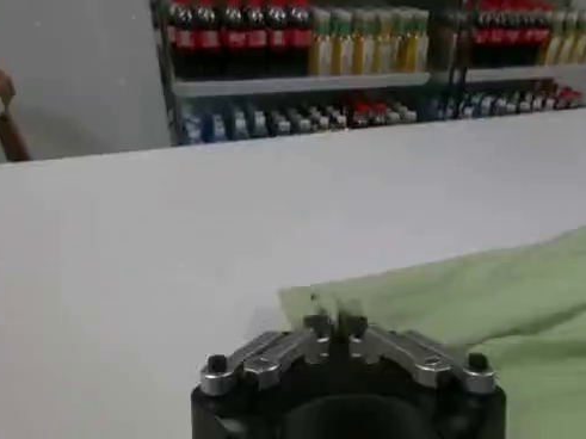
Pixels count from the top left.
What's the distance from my viewpoint to the shirt at column 549, row 310? Roughly is fine.
Answer:
Roughly 275 mm from the viewpoint.
Camera distance of the spot at column 540, row 73? Roughly is fine.
Answer:
1542 mm, roughly.
Estimate the real-world distance between the spot at column 316, row 282 and the shirt at column 549, row 310. Roughly is fine.
Answer:
roughly 172 mm
Depth estimate for the spot at column 207, row 173, please. Roughly is fine.
Answer:
About 482 mm.
Can you see whether the spot at column 32, row 401 or the spot at column 316, row 282 is farther from the camera?
Answer:
The spot at column 316, row 282 is further away.
